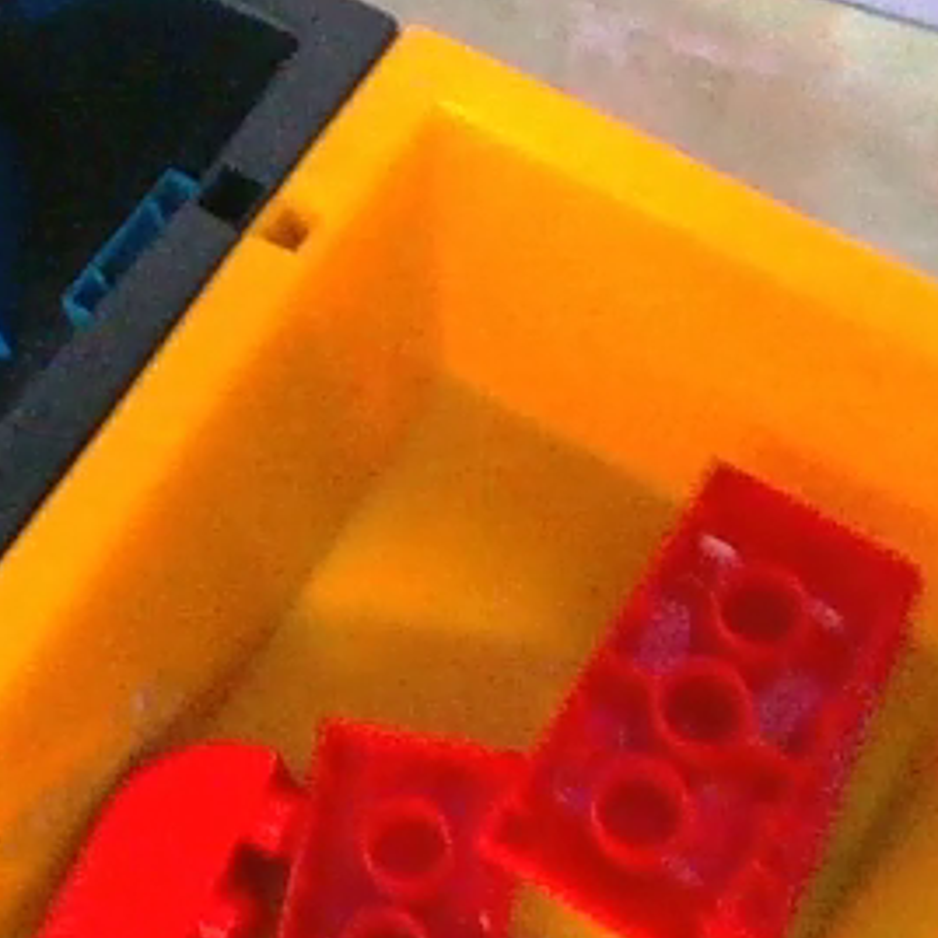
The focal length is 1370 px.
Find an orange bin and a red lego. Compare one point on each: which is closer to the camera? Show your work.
Orange bin: at (379, 491), depth: about 23.8 cm
Red lego: at (684, 789), depth: about 17.7 cm
Comparison: 17.7 < 23.8
Closer: red lego
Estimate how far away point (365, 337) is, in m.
0.196
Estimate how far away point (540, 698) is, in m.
0.224
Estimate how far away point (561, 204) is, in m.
0.177
